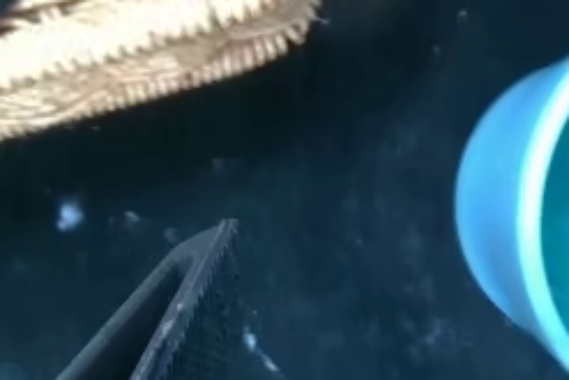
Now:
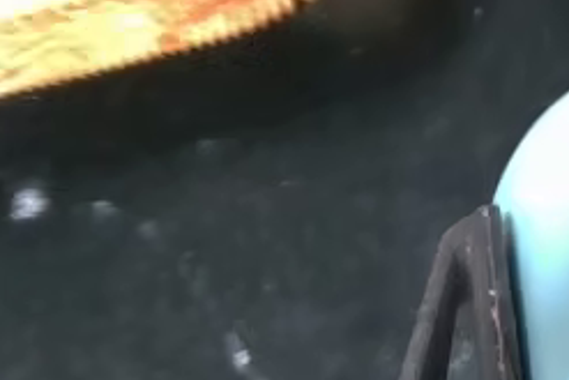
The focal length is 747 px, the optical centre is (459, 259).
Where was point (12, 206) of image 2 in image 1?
[58, 217]
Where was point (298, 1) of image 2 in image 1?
[290, 43]
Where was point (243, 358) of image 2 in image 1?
[251, 340]
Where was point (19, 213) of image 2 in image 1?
[61, 223]
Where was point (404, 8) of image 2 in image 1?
[376, 47]
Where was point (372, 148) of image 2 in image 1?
[354, 161]
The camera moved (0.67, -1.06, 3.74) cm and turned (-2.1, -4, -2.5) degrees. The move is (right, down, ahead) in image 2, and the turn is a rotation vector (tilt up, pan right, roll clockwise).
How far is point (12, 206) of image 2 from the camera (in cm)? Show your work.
Match in image 1: (58, 217)
Lens distortion: small
Without the rotation = (58, 217) rotated by (2.1, 4, 2.5) degrees = (124, 176)
Parallax in x = 124 − 12 = 112 px
Pixels from centre = 124 − 459 = -335 px
Depth = (focal length × move right − pixels from centre × move ahead) ÷ parallax = (747 × 0.67 − (-335) × 3.74) ÷ 112 = (500.49 − (-1252.9)) ÷ 112 = 1753.39 ÷ 112 = 15.7 cm
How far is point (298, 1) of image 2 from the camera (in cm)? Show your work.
Match in image 1: (290, 43)
Lens distortion: small
Without the rotation = (290, 43) rotated by (2.1, 4, 2.5) degrees = (353, 10)
Parallax in x = 353 − 298 = 55 px
Pixels from centre = 353 − 459 = -106 px
Depth = (focal length × move right − pixels from centre × move ahead) ÷ parallax = (747 × 0.67 − (-106) × 3.74) ÷ 55 = (500.49 − (-396.44)) ÷ 55 = 896.93 ÷ 55 = 16.3 cm
